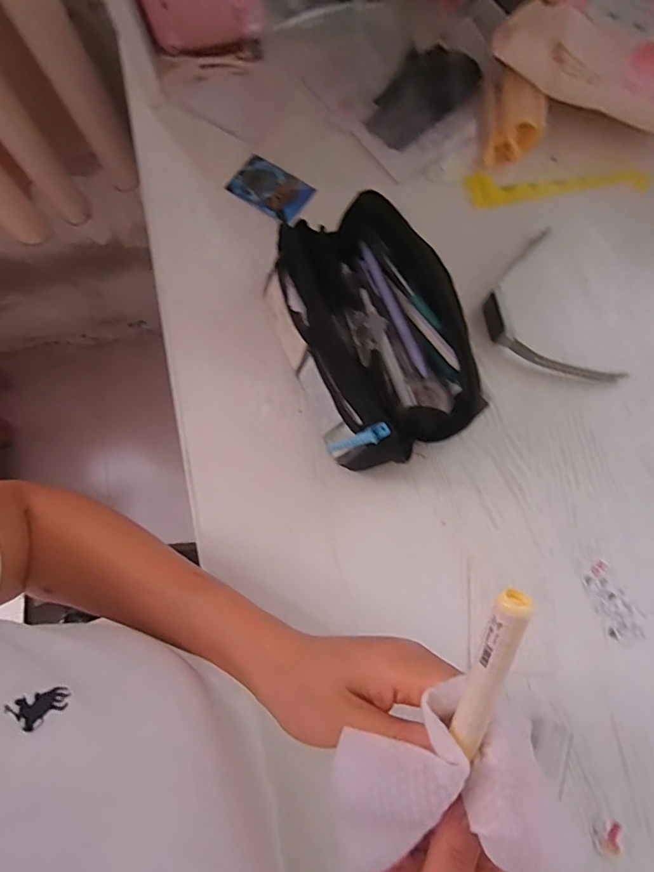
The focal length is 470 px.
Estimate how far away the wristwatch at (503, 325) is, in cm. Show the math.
Edge pixels: (534, 236), (613, 383)
True size ≈ 15.2 cm
Size in pixels = sqrt((613 - 534)^2 + (383 - 236)^2) = 167 px
Depth = focal length * true size / size in pixels = 470 * 15.2 / 167 = 42.8 cm
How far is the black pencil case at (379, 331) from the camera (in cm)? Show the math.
Edge pixels: (360, 192), (448, 439)
True size ≈ 22.5 cm
Size in pixels = sqrt((448 - 360)^2 + (439 - 192)^2) = 262 px
Depth = focal length * true size / size in pixels = 470 * 22.5 / 262 = 40.4 cm
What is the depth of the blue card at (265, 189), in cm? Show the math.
Edge pixels: (238, 170), (303, 208)
True size ≈ 7.8 cm
Size in pixels = sqrt((303 - 238)^2 + (208 - 170)^2) = 75 px
Depth = focal length * true size / size in pixels = 470 * 7.8 / 75 = 48.9 cm
